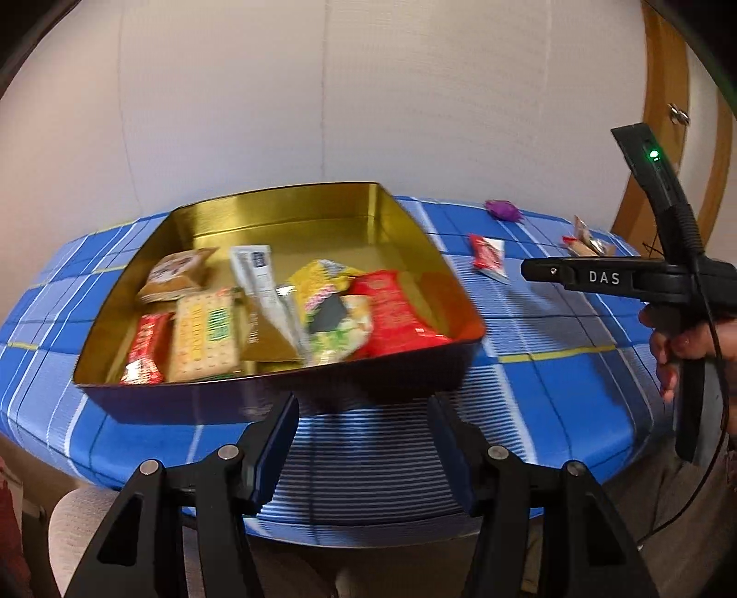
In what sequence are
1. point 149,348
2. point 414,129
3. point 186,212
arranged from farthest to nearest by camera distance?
point 414,129 > point 186,212 > point 149,348

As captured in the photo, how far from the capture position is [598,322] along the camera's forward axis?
9.40 inches

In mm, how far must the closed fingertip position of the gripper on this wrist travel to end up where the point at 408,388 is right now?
44

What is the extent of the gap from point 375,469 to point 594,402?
0.610 feet

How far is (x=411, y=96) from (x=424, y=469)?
48.8cm

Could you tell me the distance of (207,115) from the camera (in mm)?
324

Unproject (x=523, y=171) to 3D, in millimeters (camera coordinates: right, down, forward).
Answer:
(314, -291, 438)

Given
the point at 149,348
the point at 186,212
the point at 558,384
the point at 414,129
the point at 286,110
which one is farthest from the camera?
the point at 414,129

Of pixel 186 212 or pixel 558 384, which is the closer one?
pixel 558 384

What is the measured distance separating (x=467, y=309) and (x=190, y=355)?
0.185 m

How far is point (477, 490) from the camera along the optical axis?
0.204 feet

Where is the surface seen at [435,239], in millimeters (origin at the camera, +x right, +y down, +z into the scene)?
(89, -99, 334)

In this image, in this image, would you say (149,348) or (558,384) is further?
(558,384)

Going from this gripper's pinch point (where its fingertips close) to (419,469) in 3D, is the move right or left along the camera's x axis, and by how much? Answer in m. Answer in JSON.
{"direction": "right", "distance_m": 0.032}

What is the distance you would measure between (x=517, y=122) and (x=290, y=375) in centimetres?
55.4

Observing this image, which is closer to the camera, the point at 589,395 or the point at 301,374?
the point at 301,374

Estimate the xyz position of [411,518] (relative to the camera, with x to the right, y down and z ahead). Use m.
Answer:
(0.025, 0.106, 0.123)

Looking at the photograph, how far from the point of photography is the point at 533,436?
0.505ft

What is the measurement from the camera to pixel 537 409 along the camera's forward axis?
16.9 centimetres

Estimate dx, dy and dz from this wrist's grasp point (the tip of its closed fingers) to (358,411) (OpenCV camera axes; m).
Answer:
(-0.003, 0.022, 0.038)

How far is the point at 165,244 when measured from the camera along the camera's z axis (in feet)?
0.871

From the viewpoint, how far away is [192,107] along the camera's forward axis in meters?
0.306

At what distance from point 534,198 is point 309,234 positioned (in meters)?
0.470

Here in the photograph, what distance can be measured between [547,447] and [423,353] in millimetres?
116

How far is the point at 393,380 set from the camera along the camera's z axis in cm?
15.4

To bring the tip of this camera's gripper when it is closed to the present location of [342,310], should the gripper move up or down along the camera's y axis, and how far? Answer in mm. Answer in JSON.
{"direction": "up", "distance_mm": 40}

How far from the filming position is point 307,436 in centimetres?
15.4
